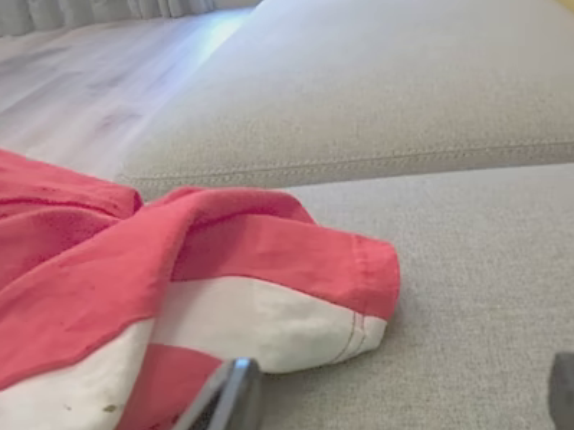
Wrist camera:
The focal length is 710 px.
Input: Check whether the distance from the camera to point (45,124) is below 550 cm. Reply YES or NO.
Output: YES
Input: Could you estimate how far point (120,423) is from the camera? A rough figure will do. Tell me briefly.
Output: About 21 cm from the camera.
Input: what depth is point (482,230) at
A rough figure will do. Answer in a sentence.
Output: Its depth is about 36 cm.
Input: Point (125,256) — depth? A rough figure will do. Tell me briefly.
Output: Approximately 24 cm.
